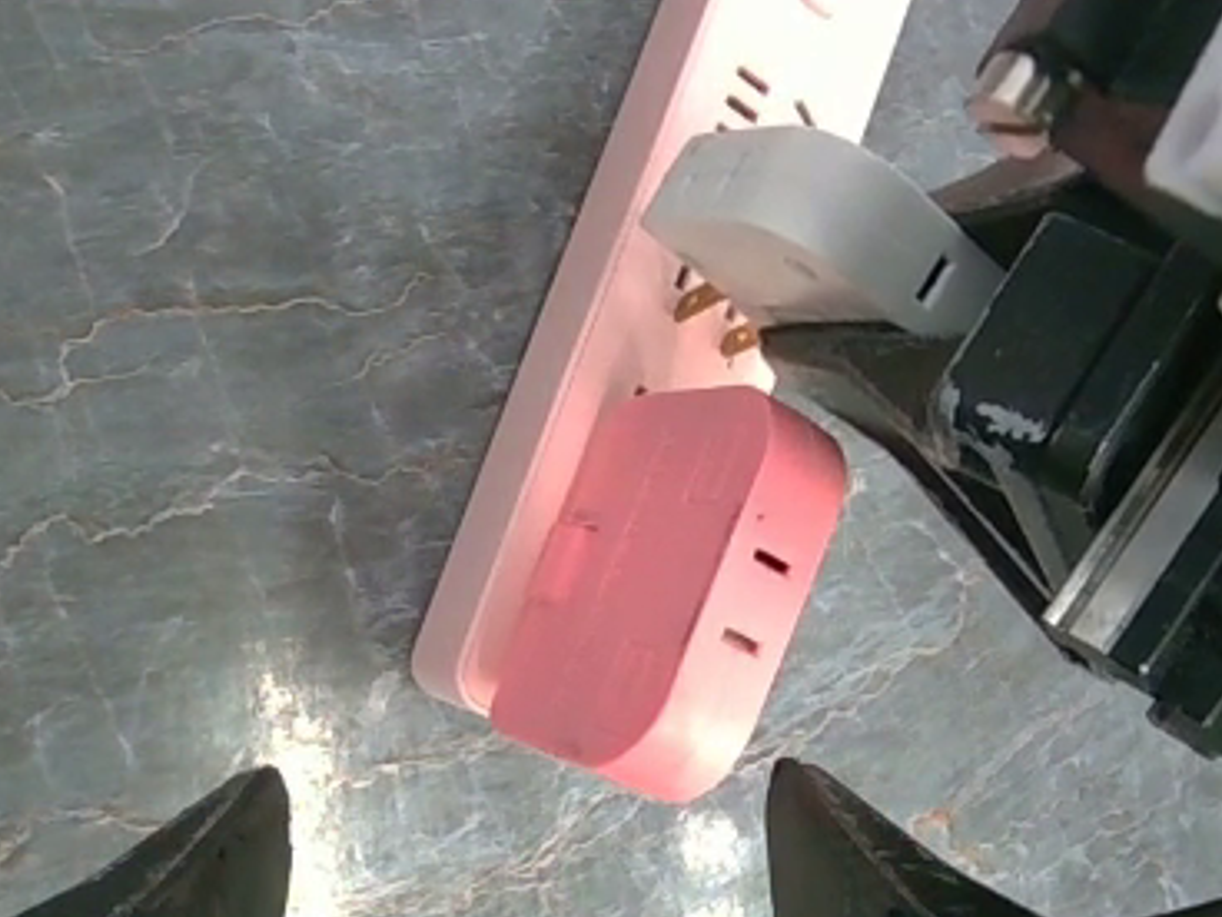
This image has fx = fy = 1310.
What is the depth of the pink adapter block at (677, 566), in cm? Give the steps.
True size ≈ 6.3 cm
Edge pixels: (594, 768), (751, 391)
Size in the image = sqrt((751 - 594)^2 + (768 - 391)^2) = 408 px
Depth = focal length * true size / size in the image = 1310 * 6.3 / 408 = 20.2 cm
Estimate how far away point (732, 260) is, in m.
0.204
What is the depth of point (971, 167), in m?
0.317
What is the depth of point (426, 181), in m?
0.252
